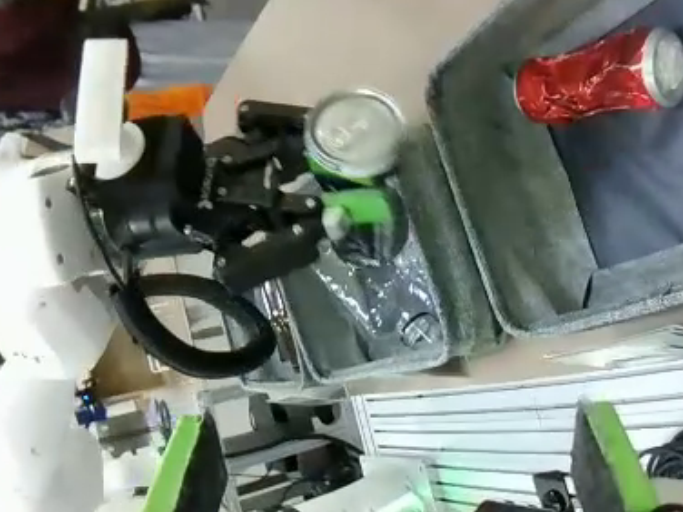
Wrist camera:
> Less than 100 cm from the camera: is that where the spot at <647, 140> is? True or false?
true
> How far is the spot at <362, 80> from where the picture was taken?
around 75.5 cm
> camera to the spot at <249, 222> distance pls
around 38.7 cm
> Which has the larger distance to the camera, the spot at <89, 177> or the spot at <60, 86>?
the spot at <60, 86>
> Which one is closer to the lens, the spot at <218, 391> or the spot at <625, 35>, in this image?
the spot at <625, 35>
